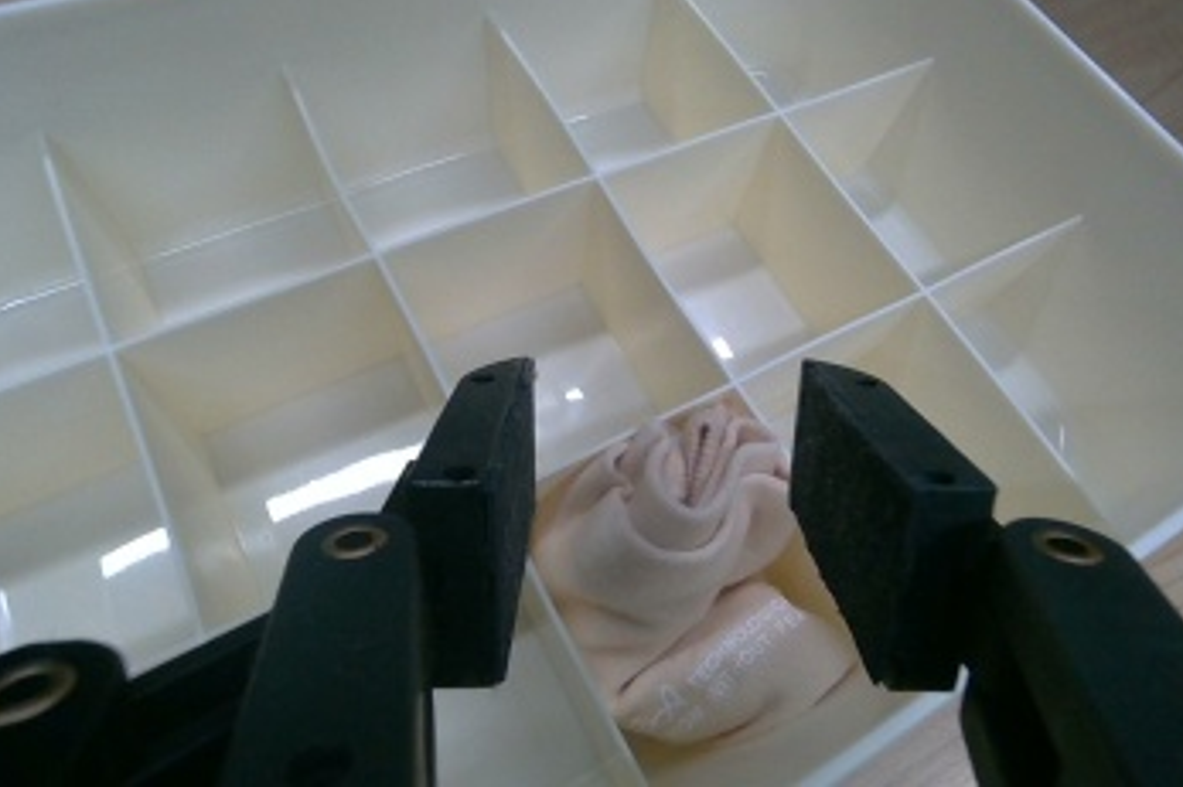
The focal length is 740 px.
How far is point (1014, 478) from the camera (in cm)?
17.5
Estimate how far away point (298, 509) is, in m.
0.185
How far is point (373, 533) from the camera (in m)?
0.070
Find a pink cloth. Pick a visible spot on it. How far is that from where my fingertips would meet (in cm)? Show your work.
Where the fingertips would meet: at (664, 421), depth ≈ 11.2 cm
Pink cloth: at (669, 522), depth ≈ 13.3 cm
Forward = object depth - fingertip depth = 13.3 - 11.2 = 2.1 cm
Right of the fingertips ≈ 0.3 cm
Down from the fingertips ≈ 2.0 cm
Distance = √(forward² + right² + down²) = √(2.1² + 0.3² + 2.0²) = 2.9 cm
